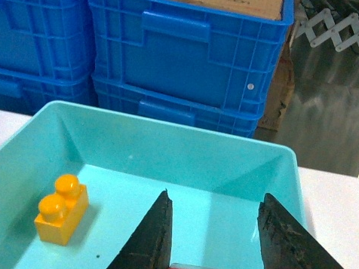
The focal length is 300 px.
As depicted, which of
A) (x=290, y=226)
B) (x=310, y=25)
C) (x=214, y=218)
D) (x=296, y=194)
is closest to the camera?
(x=290, y=226)

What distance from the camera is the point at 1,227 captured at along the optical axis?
1.082 ft

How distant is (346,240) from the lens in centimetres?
38.8

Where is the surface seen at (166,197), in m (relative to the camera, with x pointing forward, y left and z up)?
(0.099, 0.004, -0.021)

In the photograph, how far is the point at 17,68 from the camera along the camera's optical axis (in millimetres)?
538

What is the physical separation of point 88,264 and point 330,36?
50.67 inches

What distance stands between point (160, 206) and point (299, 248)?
3.9 centimetres

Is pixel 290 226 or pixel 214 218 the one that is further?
pixel 214 218

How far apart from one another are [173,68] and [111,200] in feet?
0.764

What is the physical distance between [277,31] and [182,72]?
0.161 meters

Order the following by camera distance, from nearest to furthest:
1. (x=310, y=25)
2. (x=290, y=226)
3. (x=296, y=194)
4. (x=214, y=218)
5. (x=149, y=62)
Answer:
1. (x=290, y=226)
2. (x=296, y=194)
3. (x=214, y=218)
4. (x=149, y=62)
5. (x=310, y=25)

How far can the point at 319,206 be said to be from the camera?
426 millimetres

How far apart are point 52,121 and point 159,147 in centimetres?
14.1

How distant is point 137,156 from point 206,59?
0.186 metres

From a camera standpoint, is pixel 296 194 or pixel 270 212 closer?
pixel 270 212

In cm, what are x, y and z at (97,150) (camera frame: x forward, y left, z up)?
(42.1, 11.3, -2.2)

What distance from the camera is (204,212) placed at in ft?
1.294

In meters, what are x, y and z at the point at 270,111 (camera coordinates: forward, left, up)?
(0.950, -0.289, 0.074)

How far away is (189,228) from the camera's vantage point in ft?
1.225

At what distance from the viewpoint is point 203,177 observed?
41.1 centimetres

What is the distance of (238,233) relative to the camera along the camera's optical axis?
0.374 metres

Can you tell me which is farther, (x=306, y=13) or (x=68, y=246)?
(x=306, y=13)

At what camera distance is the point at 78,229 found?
0.352 m
